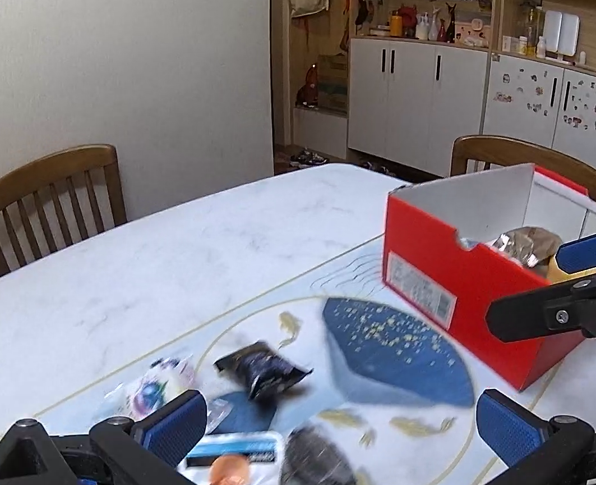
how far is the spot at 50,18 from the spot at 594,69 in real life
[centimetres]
approximately 236.7 centimetres
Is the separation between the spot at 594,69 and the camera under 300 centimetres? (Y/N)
Y
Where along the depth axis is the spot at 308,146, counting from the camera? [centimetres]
approximately 327.2 centimetres
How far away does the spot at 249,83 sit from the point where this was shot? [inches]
approximately 54.6 inches
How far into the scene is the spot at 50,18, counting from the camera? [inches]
approximately 34.4 inches
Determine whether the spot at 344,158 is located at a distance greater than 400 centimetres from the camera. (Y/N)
N
